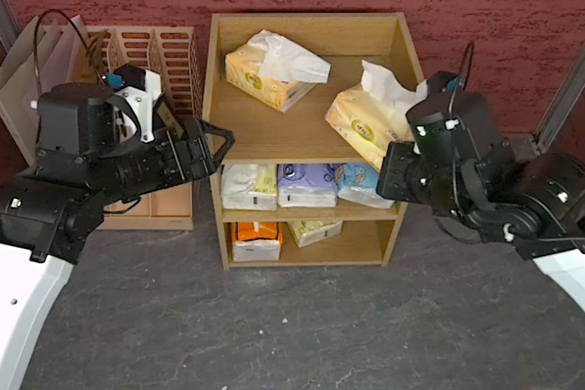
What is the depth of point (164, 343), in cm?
91.1
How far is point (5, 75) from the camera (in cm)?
89.9
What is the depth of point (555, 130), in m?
1.230
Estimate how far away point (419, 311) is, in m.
0.951
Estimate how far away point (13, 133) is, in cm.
93.7
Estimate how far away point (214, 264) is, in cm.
100.1
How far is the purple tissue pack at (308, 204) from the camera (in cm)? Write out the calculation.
Opposite edges: (278, 207), (339, 202)
Real size ≈ 10.5 cm
Size in the image = √((339 − 278)² + (207 − 202)²) = 61 px
Focal length ≈ 510 px
Depth = focal length × real size / size in the image = 510 × 10.5 / 61 = 87.8 cm
